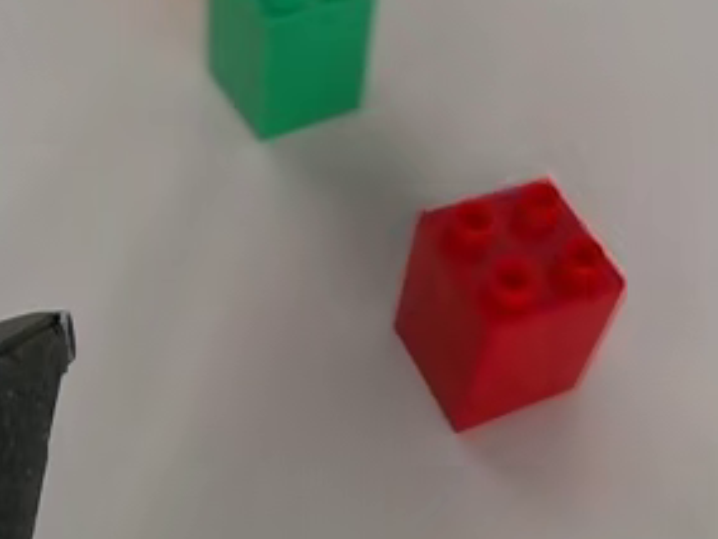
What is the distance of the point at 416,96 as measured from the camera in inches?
10.71

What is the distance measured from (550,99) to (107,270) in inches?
5.10

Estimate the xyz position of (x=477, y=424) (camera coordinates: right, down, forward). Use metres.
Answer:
(0.024, 0.031, 0.205)

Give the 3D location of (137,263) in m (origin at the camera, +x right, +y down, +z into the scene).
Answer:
(-0.050, -0.002, 0.226)

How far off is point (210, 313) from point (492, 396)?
2.50 inches

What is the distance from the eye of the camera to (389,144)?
0.259 m

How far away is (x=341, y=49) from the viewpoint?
0.248 metres

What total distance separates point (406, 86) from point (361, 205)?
4.8cm

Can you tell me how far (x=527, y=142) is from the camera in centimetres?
26.4

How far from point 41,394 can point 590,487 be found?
13.2 cm

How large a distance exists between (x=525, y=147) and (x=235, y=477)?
12.1 cm

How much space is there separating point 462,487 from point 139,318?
0.251ft

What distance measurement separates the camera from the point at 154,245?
0.229m

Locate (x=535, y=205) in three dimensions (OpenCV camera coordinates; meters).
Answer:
(0.035, -0.013, 0.200)

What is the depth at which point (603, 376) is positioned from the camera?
21.7cm

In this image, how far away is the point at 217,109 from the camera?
0.262 m

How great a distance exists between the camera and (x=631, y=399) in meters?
0.213

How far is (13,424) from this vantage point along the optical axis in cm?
8.7
